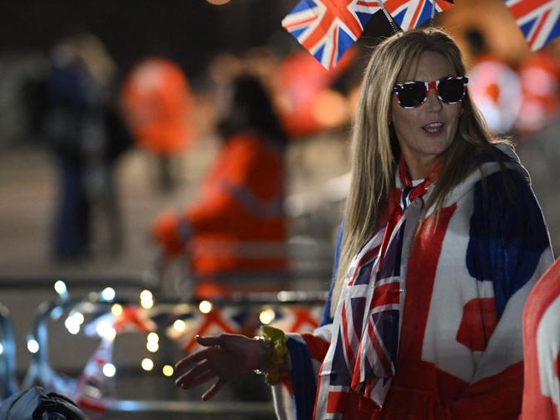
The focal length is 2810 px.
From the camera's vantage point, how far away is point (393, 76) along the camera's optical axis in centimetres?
686

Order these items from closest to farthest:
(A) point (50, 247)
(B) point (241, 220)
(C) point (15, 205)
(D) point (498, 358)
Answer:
1. (D) point (498, 358)
2. (B) point (241, 220)
3. (A) point (50, 247)
4. (C) point (15, 205)

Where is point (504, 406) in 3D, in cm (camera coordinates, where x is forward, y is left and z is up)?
(644, -51, -45)

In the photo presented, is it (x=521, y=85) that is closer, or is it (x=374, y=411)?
(x=374, y=411)

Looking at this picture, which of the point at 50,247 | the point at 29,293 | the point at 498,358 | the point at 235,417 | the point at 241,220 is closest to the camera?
the point at 498,358

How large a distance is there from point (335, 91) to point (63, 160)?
6.32 m

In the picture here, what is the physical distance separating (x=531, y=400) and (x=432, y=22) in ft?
6.93

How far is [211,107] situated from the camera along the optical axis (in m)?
64.5

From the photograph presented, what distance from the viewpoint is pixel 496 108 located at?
25.7 metres

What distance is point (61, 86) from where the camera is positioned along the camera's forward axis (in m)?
28.2

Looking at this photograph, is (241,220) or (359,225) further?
(241,220)

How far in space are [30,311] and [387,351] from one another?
1611 cm

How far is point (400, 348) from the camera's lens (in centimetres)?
666

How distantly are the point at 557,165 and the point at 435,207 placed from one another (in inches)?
824

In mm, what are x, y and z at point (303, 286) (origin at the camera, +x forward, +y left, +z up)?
(19745, -165, -533)

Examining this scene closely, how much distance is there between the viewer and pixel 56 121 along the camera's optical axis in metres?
28.8

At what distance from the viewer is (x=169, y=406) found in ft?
38.8

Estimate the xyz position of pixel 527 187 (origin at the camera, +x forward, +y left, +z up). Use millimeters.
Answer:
(6722, -592, 53)

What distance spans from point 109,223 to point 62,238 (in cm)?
81

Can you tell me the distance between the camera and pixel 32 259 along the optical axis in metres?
30.7

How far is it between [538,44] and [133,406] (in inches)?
184

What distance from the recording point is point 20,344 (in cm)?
2043

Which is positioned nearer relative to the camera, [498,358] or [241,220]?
[498,358]
